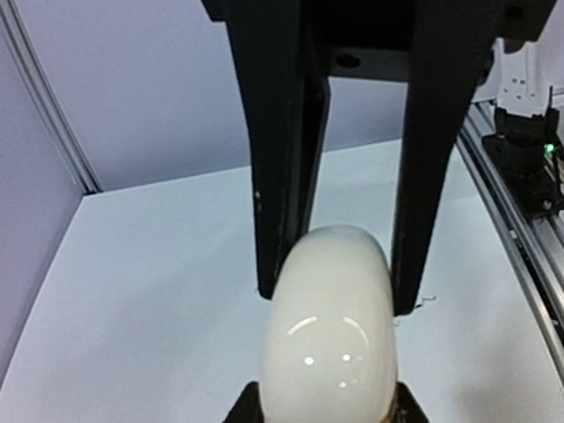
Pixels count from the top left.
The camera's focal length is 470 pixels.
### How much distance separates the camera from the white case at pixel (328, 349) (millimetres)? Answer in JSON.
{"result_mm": 68}

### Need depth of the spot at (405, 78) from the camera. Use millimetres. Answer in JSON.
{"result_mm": 139}

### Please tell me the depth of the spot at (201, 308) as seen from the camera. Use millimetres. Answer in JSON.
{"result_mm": 605}

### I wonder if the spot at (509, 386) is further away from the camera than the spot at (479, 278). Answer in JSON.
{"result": false}

